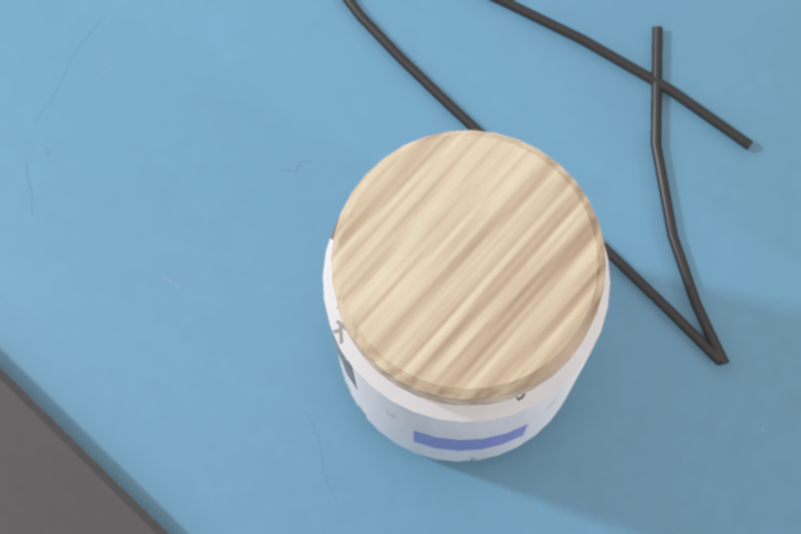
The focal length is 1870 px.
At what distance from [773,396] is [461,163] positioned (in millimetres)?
145

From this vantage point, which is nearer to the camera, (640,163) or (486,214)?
(486,214)

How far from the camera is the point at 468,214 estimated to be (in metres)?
0.410

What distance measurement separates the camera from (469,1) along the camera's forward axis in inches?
21.10

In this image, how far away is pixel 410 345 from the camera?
404 mm

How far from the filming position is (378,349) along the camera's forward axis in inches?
15.90

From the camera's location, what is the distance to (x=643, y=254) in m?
0.520

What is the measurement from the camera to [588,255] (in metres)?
0.408

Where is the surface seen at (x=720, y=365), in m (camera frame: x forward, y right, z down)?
(0.512, 0.088, 0.027)

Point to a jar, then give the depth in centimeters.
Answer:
[465,293], 40.6 centimeters

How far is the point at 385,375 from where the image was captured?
41.1 cm

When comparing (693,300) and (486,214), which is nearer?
(486,214)

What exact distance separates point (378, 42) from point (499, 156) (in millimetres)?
129

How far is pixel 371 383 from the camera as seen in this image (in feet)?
1.385

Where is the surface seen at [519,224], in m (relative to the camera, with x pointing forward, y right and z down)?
(0.409, 0.026, -0.009)

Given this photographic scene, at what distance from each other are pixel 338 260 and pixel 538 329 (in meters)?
0.046

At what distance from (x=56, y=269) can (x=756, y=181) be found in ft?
0.647

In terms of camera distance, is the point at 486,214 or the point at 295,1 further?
the point at 295,1
